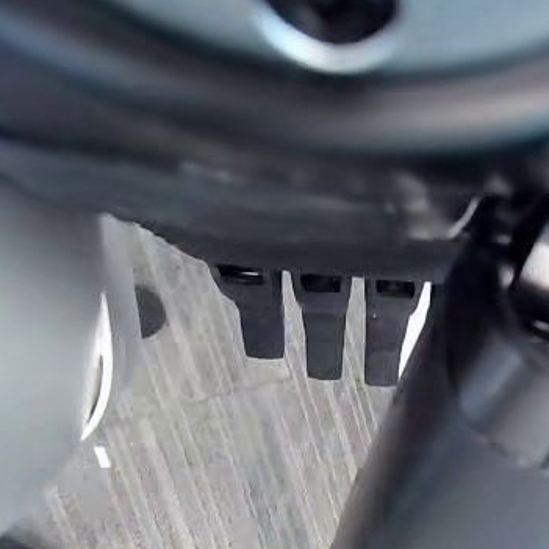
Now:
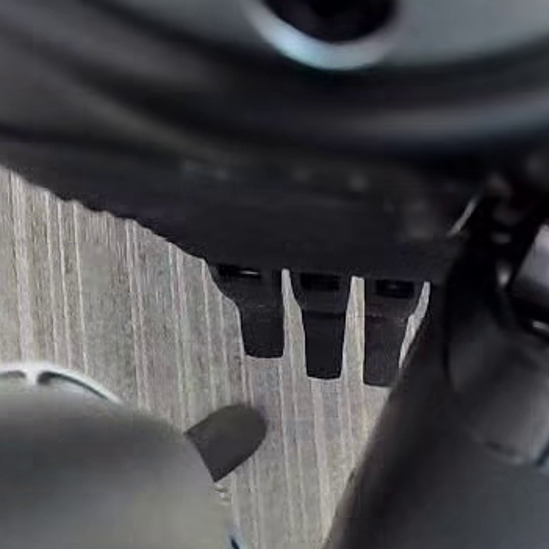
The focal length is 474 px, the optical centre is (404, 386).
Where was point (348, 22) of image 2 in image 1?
on the gripper
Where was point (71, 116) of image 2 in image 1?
on the gripper
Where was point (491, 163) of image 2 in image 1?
on the gripper
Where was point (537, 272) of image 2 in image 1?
moved
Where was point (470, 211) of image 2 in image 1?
on the gripper
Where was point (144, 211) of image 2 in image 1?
on the gripper
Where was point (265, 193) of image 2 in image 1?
on the gripper
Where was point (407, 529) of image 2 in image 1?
on the gripper
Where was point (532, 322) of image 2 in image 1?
on the gripper
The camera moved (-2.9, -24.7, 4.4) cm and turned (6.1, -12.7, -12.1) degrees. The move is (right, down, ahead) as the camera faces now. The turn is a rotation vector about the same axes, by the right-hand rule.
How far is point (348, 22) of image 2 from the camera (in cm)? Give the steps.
Same point in image 1: it moves with the camera, so can't triangulate
Depth ≈ 4.0 cm
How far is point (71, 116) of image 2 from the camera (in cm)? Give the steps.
Same point in image 1: it moves with the camera, so can't triangulate
Depth ≈ 4.4 cm
